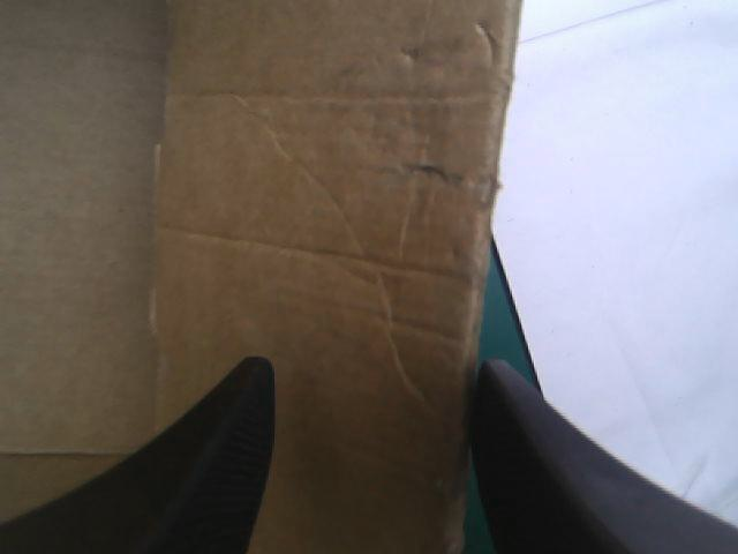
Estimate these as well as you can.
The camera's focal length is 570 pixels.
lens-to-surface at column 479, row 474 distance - 12 cm
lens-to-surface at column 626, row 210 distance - 25 cm
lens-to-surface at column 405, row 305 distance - 12 cm
